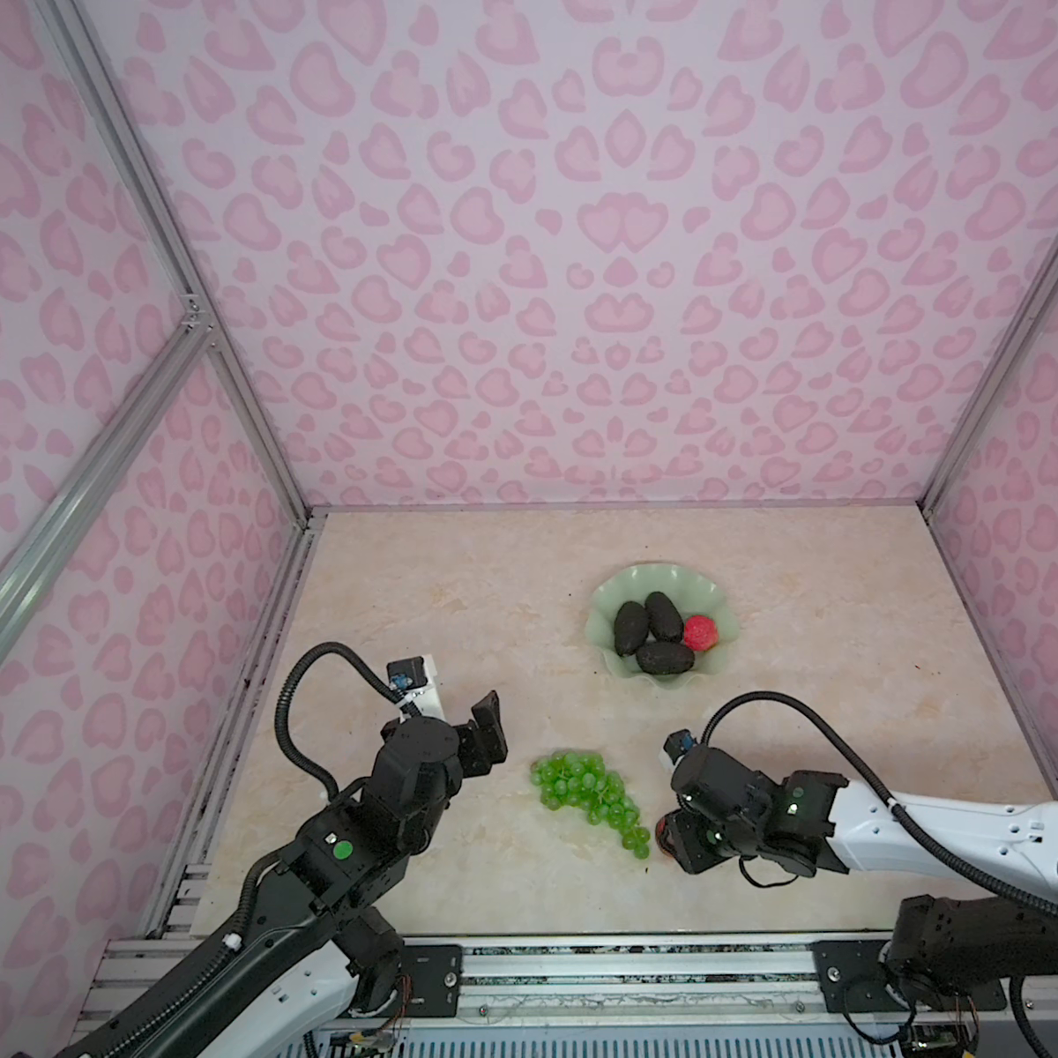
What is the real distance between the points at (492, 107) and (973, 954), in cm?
102.2
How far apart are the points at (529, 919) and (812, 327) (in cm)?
91.2
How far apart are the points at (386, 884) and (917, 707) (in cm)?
77.6
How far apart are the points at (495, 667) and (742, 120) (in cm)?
80.4
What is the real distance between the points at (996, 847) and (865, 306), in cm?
77.8
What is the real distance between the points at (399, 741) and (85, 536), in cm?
43.3
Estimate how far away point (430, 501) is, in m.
1.267
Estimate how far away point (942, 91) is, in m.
0.776
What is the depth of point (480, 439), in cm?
115.6
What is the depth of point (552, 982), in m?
0.762
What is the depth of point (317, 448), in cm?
116.4
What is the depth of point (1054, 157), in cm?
82.1
